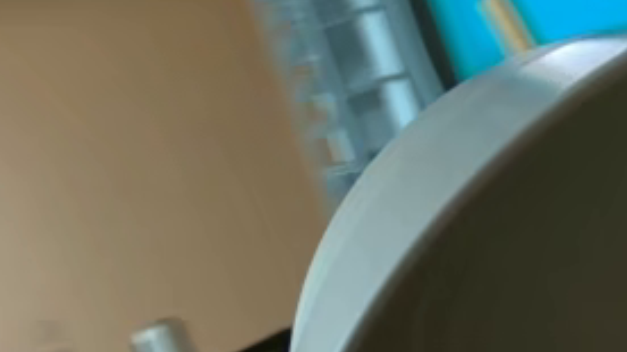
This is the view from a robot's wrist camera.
Guess how far pixel (169,191) is from the lens. A rough figure will do. Tell me briefly.
About 119 cm.
What's the range from the camera to pixel (189,42)? A rough figure will do. Answer in a sentence.
The depth is 121 cm.
Not the pixel distance, the real one: how far is pixel (189,42) from pixel (169,191)? A rough figure will do. Answer in a sentence.
I get 25 cm.
What's the depth to pixel (5,230)? A rough figure will do. Answer in a sentence.
It's about 117 cm away.
Any idea how far pixel (257,250) is from pixel (146,69)? A rough figure will do. Tell me briefly.
roughly 35 cm
